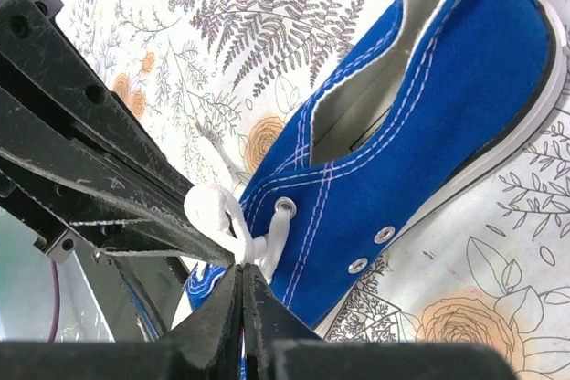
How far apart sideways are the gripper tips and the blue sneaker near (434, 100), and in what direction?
Roughly 5.6 cm to the right for the blue sneaker.
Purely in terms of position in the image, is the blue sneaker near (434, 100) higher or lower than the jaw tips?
In the image, the blue sneaker near (434, 100) appears higher than the jaw tips.
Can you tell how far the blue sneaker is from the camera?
About 11.4 cm from the camera.
